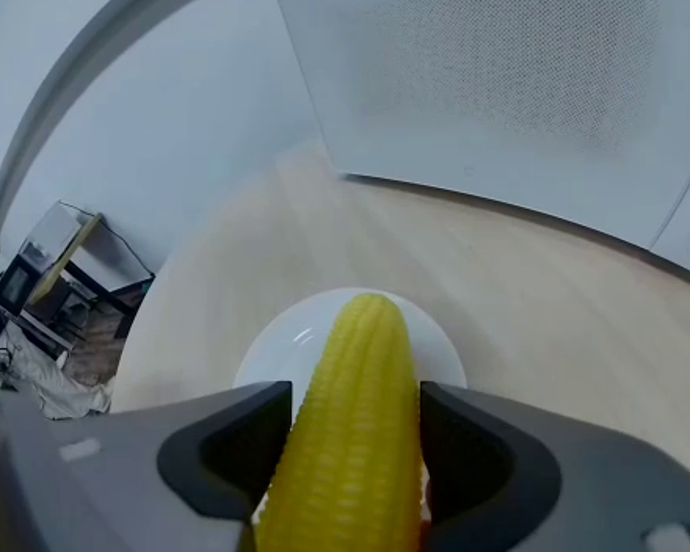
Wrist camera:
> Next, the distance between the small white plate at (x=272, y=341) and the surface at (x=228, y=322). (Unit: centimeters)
They're about 6.9 cm apart.
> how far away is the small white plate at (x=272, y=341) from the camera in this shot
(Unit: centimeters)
17.8 cm.
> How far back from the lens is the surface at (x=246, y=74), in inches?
Roughly 29.0 in from the viewpoint.
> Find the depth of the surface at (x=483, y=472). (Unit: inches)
I'd say 1.9 in.
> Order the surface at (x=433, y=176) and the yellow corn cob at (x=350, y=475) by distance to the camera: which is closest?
That's the yellow corn cob at (x=350, y=475).
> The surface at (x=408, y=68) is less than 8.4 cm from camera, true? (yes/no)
no
